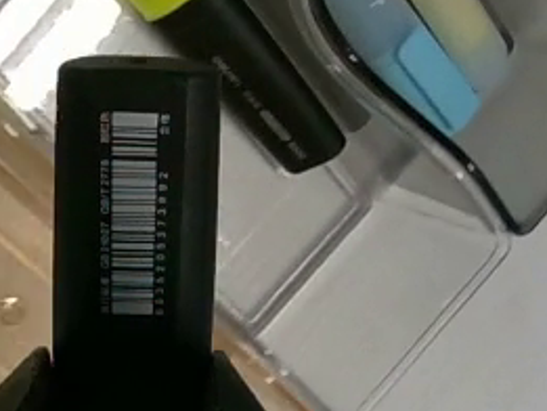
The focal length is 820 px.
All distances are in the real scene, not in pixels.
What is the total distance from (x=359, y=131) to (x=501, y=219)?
0.218ft

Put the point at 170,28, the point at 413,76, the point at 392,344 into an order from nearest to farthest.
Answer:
the point at 170,28, the point at 413,76, the point at 392,344

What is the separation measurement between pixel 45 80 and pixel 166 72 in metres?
0.140

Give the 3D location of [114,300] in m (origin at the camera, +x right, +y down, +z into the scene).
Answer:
(-0.025, 0.015, 0.126)

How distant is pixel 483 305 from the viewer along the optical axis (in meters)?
0.356

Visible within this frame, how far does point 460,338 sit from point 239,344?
0.345 ft

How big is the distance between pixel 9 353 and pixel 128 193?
0.158 m

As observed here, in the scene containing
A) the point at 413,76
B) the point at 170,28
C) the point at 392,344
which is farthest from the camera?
the point at 392,344

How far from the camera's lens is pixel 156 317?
0.128 metres

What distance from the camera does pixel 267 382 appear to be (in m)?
0.296

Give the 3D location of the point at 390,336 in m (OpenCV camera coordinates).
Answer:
(0.046, 0.053, 0.335)

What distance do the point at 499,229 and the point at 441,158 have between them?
3.2 cm

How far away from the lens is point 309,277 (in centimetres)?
30.9

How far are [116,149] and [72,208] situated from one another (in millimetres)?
12

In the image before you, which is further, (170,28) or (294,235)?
(294,235)

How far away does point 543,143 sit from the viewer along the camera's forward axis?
0.286 meters

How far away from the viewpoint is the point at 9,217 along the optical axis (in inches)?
9.79

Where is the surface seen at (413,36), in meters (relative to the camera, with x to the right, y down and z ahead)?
(0.045, -0.055, 0.285)

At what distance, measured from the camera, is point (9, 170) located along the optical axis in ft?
0.807

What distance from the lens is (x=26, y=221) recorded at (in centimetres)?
25.2

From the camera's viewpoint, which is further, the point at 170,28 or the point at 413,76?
the point at 413,76

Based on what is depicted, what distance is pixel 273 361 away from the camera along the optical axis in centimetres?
30.9
